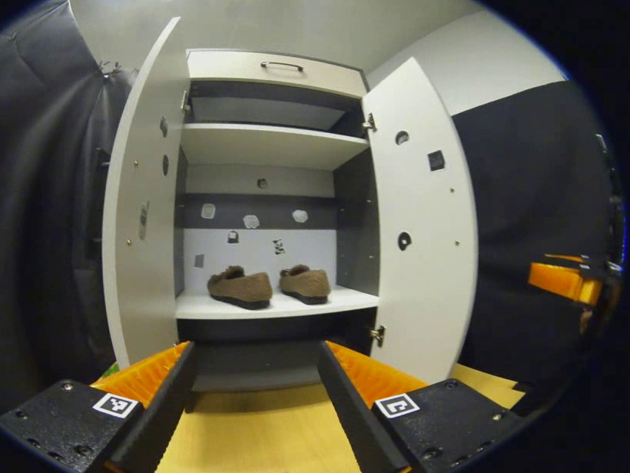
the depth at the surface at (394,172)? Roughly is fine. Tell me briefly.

It's about 20in away.

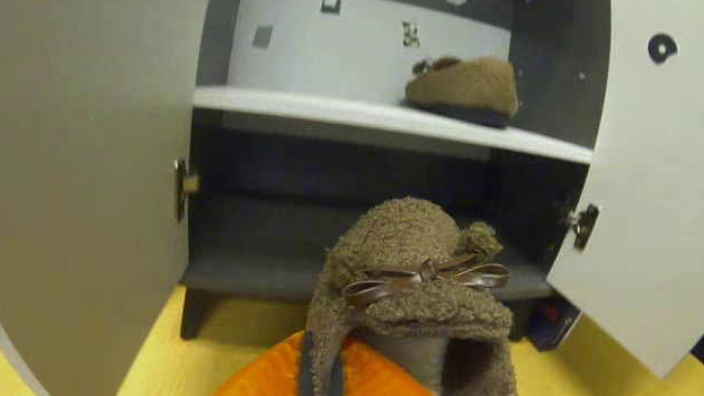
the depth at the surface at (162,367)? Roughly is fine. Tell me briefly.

It's about 13in away.

